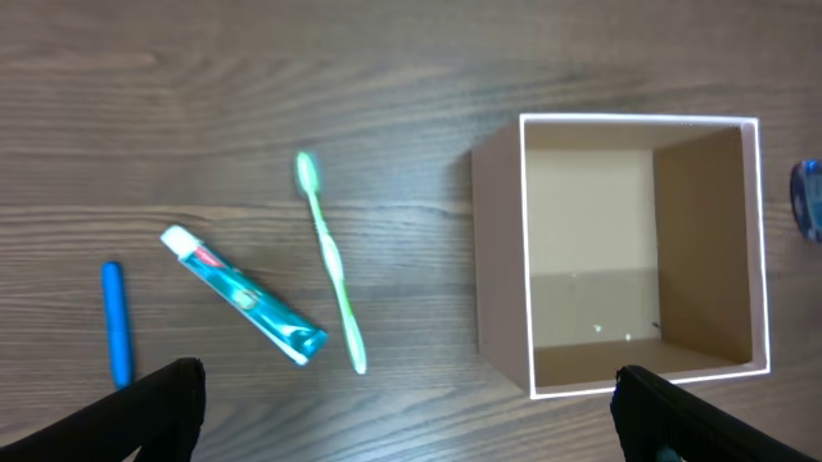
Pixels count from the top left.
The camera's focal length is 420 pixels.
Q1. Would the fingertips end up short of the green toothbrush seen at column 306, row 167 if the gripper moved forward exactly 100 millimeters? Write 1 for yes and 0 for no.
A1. 1

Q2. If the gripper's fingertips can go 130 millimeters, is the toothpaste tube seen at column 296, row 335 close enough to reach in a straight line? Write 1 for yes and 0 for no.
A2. 0

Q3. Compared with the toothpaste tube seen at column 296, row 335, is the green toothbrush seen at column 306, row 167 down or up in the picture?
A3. Up

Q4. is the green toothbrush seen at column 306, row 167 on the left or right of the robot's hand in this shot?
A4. Left

